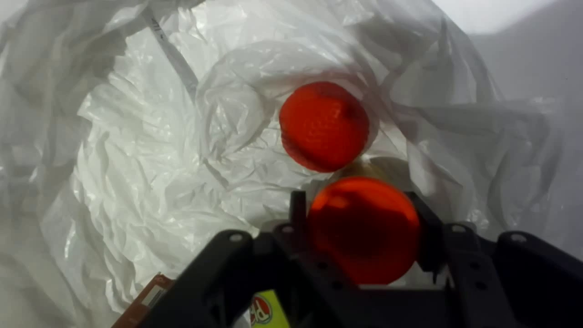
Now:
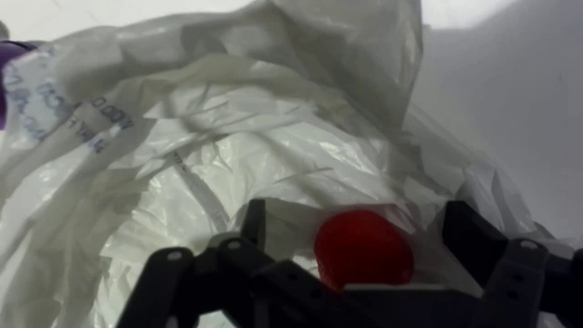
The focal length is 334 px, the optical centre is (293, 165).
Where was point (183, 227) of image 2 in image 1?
[159, 93]
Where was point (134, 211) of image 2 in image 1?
[112, 76]
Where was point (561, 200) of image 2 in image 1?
[515, 95]
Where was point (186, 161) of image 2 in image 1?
[163, 28]
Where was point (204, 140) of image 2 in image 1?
[180, 5]
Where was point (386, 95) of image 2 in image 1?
out of view
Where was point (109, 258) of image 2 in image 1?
[89, 123]
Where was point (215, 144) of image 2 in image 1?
[191, 11]
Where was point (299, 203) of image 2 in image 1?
[269, 77]
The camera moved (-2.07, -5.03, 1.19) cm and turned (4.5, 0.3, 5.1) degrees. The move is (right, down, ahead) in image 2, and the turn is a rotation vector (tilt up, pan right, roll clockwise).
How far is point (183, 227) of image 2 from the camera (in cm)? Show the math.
Same point in image 1: (159, 93)
Lens distortion: small
Corrected for the turn = (159, 93) rotated by (-4.5, -0.3, -5.1) degrees = (154, 132)
Parallax in y = 132 − 227 = -95 px
Pixels from centre = 132 − 165 = -33 px
Depth = (focal length × move down − pixels from centre × move ahead) / parallax = (334 × (-5.03) − (-33) × 1.19) / (-95) = (-1680.02 − (-39.27)) / (-95) = -1640.75 / (-95) = 17.3 cm
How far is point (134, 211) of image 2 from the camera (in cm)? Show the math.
Same point in image 1: (112, 76)
Lens distortion: small
Corrected for the turn = (112, 76) rotated by (-4.5, -0.3, -5.1) degrees = (107, 120)
Parallax in y = 120 − 211 = -91 px
Pixels from centre = 120 − 165 = -45 px
Depth = (focal length × move down − pixels from centre × move ahead) / parallax = (334 × (-5.03) − (-45) × 1.19) / (-91) = (-1680.02 − (-53.55)) / (-91) = -1626.47 / (-91) = 17.9 cm
